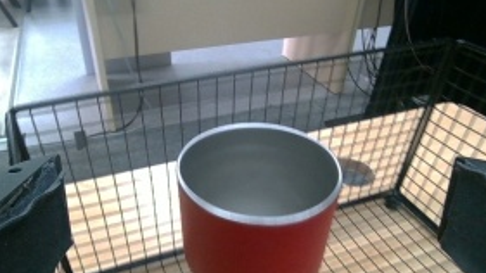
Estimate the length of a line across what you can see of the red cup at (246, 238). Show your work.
Physical size ≈ 7.2 cm
Edges: (184, 238), (326, 238)
Size in the image = 326 - 184 = 142 px
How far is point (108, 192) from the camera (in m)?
0.39
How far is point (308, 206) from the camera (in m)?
0.23
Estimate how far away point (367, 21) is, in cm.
181.1
